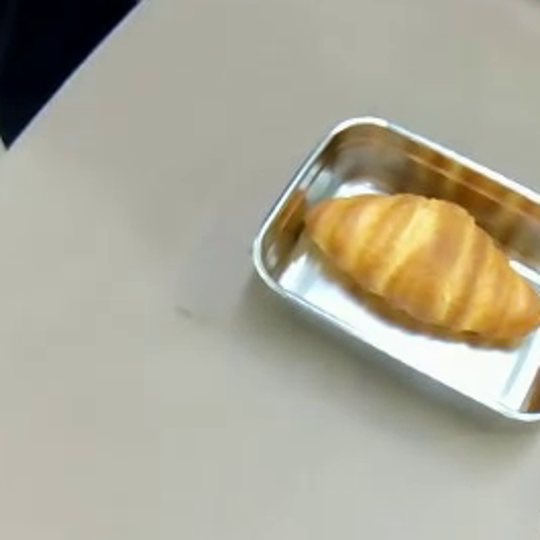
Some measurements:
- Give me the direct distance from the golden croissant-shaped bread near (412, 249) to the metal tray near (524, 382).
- Around 0.10 meters
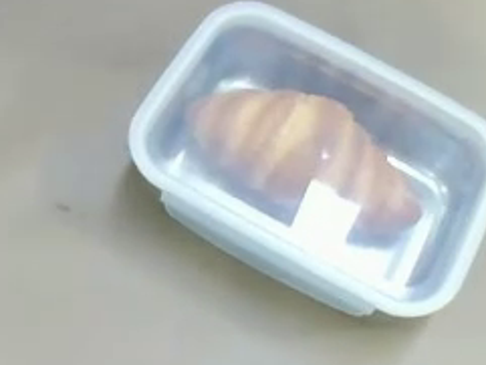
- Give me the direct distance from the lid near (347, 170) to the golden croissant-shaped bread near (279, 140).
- Around 0.04 meters
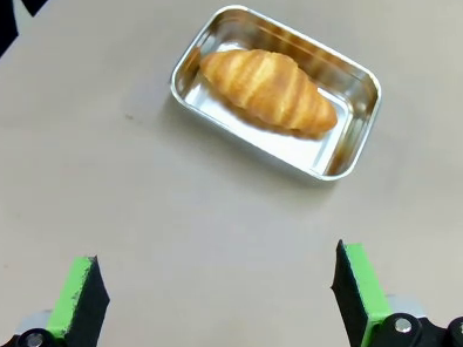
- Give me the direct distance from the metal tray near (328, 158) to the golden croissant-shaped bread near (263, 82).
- Around 0.10 meters
